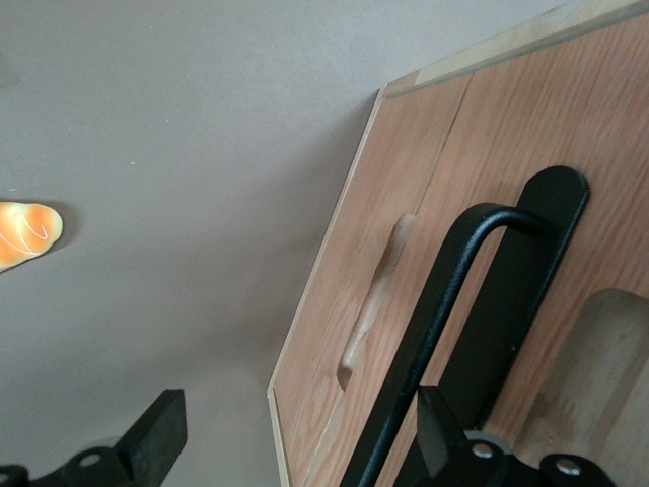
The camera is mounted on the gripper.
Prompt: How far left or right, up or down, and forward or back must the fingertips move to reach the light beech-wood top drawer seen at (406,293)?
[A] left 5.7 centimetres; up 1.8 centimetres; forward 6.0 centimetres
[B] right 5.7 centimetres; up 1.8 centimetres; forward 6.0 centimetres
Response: [B] right 5.7 centimetres; up 1.8 centimetres; forward 6.0 centimetres

